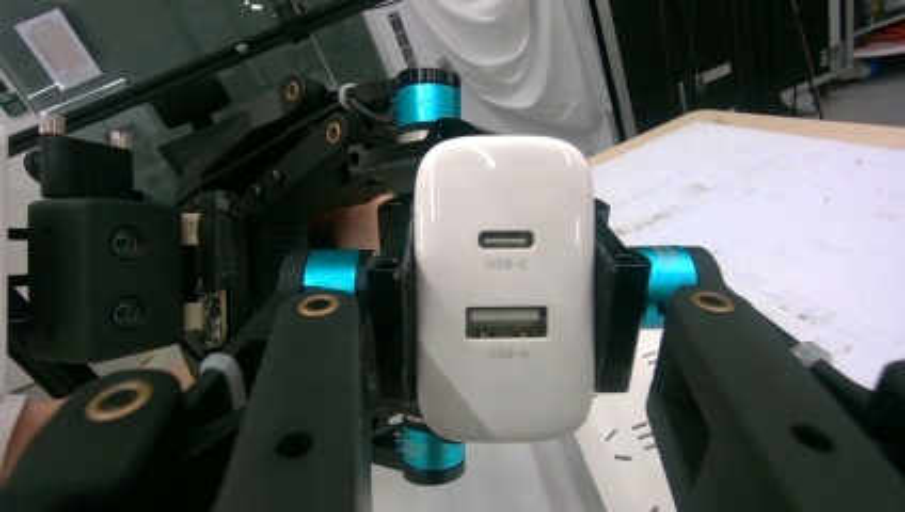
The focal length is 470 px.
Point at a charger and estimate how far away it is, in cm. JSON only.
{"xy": [504, 197], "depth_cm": 8.4}
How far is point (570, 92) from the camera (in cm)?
179.3
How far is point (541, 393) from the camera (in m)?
0.087
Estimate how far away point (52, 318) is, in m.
0.113
